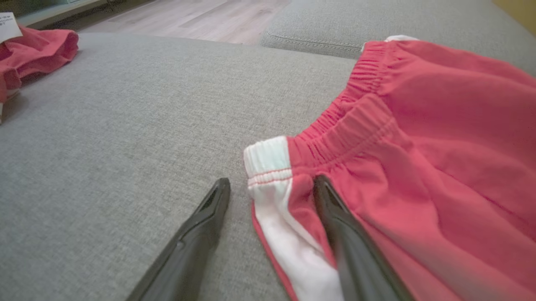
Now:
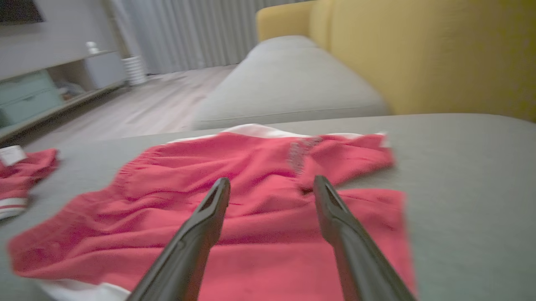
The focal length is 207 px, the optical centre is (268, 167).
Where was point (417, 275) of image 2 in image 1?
out of view
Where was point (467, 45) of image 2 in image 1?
out of view
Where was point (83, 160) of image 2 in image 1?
[104, 57]
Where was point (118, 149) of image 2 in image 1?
[155, 50]
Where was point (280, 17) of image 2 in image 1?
out of view
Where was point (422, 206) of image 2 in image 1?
out of view
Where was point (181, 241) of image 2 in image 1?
on the gripper
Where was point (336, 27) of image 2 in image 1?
out of view
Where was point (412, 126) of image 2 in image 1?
out of view
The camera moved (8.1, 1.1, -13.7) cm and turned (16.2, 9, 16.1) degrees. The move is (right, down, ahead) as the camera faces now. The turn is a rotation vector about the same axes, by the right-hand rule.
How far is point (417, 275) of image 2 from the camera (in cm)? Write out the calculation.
Same point in image 1: out of view, so can't triangulate
Depth ≈ 14.1 cm
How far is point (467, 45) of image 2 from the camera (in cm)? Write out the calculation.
Same point in image 1: out of view, so can't triangulate
Depth ≈ 37.5 cm
